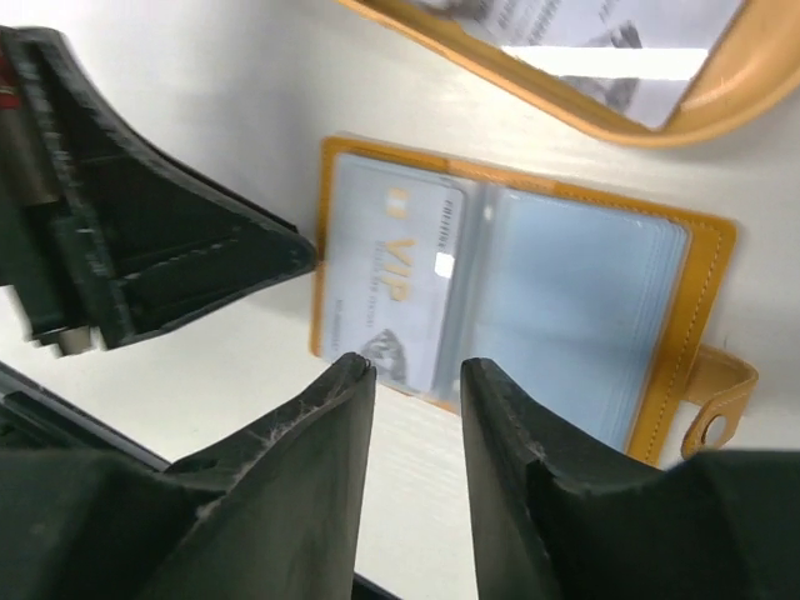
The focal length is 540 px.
(1) Picture-wise, does getting the pale credit card seen at (396, 205) to the oval tan-rimmed tray seen at (784, 31) require moving it down or up? Format: JSON
Solution: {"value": "up"}
(2) Quick one: in the image, is the pale credit card seen at (396, 205) right of the oval tan-rimmed tray seen at (784, 31) or left of it? Format: JSON
Solution: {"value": "left"}
(3) The pale credit card seen at (396, 205) stays put while the oval tan-rimmed tray seen at (784, 31) is moved to it. Is that move closer to the camera or farther from the camera? Format: JSON
Solution: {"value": "farther"}
